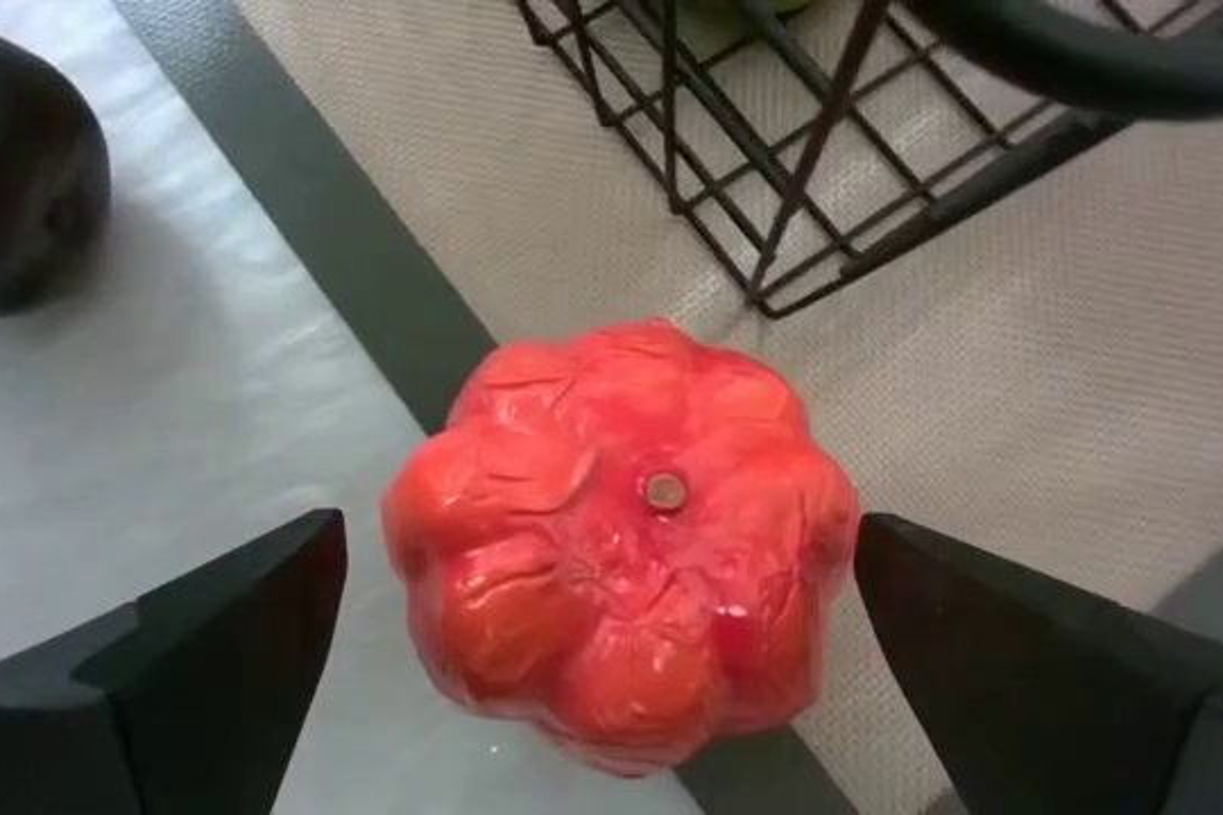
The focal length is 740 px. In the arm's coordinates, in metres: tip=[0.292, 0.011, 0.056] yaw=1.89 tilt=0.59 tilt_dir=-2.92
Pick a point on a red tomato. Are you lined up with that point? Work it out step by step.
Red tomato: at (619, 517)
Going straight down, the gripper lands at: (606, 542)
Gap right in the image ≈ 0.001 m
Gap up in the image ≈ 0.003 m
Image right, in the arm's axes = (cos(yaw), sin(yaw)) = (cos(1.89), sin(1.89)) = (-0.314, 0.949)
Image up, in the arm's axes = (-sin(yaw), cos(yaw)) = (-0.949, -0.314)
Move = gap right * image right + gap up * image up = 0.001 * (-0.314, 0.949) + 0.003 * (-0.949, -0.314) = (-0.003, 0.000) m
Goal = tip + move = (0.292, 0.011) + (-0.003, 0.000) = (0.289, 0.011) m
Length of the move = sqrt((-0.003)^2 + 0.000^2) = 0.003 m
Lined up (within 0.02 m)? 0.003 < 0.02, so yes
